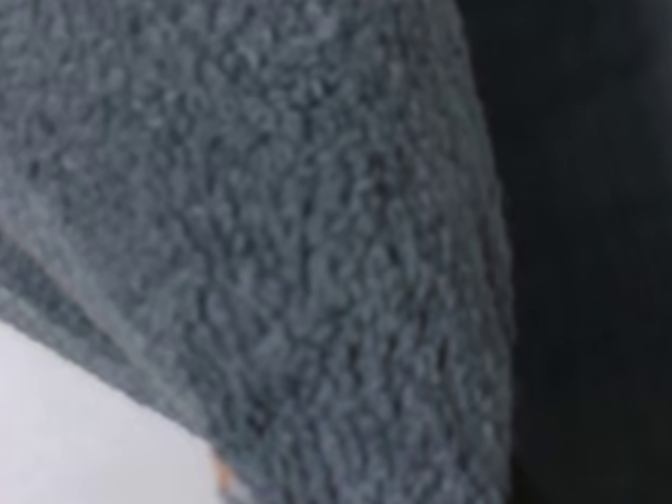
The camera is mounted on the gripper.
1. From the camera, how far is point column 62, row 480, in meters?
0.255
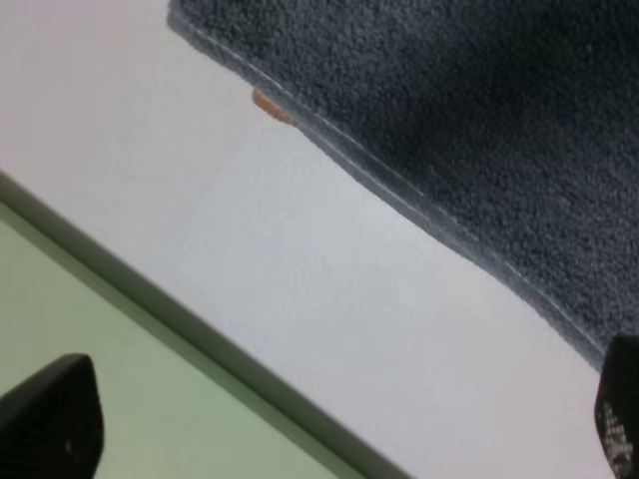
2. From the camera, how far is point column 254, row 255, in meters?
0.230
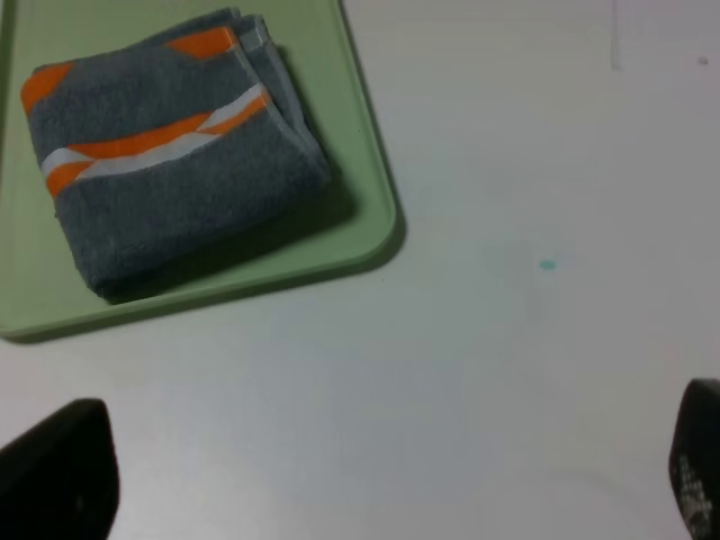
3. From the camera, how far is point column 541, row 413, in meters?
0.365
